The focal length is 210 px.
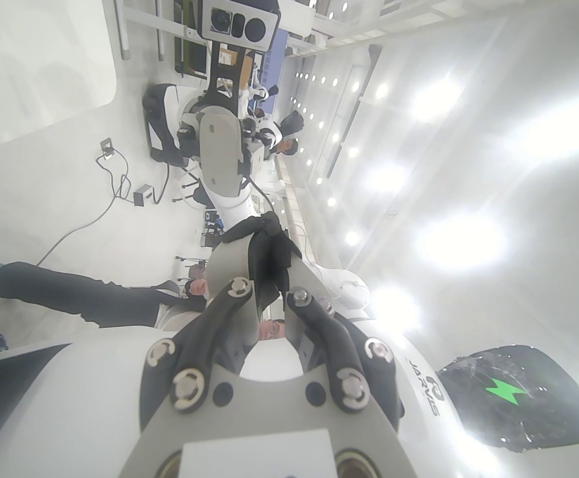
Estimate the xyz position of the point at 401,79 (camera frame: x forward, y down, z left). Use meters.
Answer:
(4.752, -3.366, -2.331)

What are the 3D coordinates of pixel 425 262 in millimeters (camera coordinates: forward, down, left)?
(4243, 437, -2531)

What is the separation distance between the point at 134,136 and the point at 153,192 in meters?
0.60

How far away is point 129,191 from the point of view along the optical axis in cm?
170.5

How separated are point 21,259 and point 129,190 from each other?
3.116 ft

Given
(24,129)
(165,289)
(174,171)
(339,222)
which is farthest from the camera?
(339,222)

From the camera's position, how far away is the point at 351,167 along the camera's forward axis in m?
5.79

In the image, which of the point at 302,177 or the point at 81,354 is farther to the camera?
the point at 302,177

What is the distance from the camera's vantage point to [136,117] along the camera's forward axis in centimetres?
167.3

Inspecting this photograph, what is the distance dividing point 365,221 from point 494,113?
2.70 m

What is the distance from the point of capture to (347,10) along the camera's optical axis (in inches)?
204.28

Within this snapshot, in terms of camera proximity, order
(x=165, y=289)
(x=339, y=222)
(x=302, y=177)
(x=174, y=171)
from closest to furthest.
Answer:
(x=165, y=289), (x=174, y=171), (x=339, y=222), (x=302, y=177)

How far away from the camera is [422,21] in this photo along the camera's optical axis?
4.30 metres

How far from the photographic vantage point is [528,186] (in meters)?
3.11

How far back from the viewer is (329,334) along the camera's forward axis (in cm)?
7.8

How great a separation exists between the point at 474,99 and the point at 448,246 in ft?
7.87

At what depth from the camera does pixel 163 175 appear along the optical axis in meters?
2.35

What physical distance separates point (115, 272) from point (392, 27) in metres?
6.65

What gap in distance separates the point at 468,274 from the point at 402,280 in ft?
3.78

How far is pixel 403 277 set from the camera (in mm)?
4595

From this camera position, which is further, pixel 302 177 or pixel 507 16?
pixel 302 177

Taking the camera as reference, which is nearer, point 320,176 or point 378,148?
point 378,148

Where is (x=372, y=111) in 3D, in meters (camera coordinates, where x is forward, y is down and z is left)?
(5.320, -3.046, -1.946)
